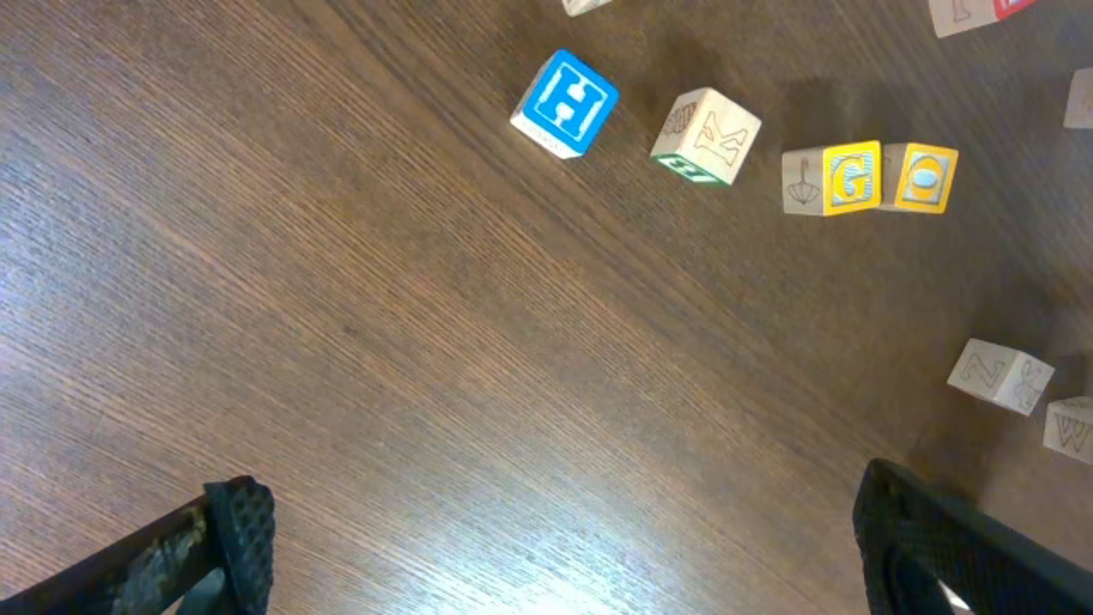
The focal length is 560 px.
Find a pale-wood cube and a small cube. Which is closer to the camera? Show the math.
Pale-wood cube: at (1068, 429), depth: about 34.1 cm
Small cube: at (999, 374), depth: about 30.1 cm
Depths: 30.1 < 34.1
Closer to the camera: small cube
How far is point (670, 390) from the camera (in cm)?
28.8
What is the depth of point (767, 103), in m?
0.27
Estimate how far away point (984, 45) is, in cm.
28.8
